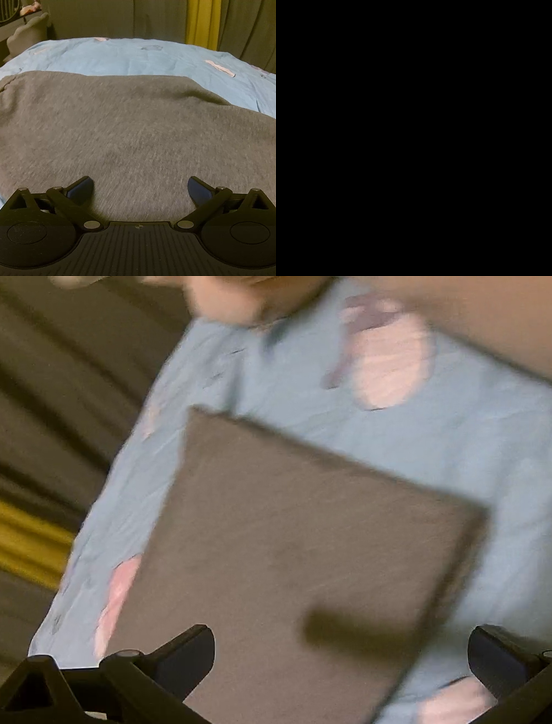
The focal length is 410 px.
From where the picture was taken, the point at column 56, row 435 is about 46.4 in away.
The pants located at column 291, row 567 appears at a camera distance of 8.0 in.
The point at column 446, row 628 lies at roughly 5.5 in from the camera.
